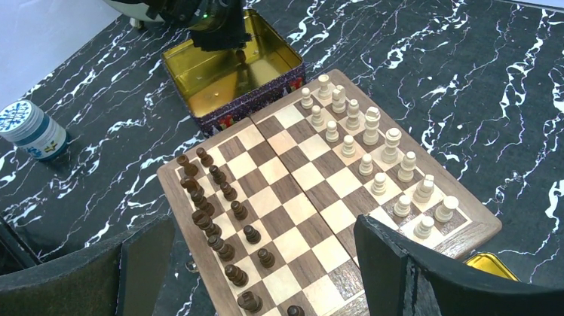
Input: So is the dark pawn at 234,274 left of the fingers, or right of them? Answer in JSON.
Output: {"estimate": "left"}
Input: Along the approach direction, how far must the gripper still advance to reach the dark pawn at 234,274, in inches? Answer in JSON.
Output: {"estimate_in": 2.0}
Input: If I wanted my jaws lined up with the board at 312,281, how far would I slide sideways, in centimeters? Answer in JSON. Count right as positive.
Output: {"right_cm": 4.2}
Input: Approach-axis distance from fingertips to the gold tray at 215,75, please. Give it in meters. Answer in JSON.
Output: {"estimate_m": 0.391}
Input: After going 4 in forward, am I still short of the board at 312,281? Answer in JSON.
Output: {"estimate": false}
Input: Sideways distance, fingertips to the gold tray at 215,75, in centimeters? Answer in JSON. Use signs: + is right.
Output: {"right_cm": -9.0}
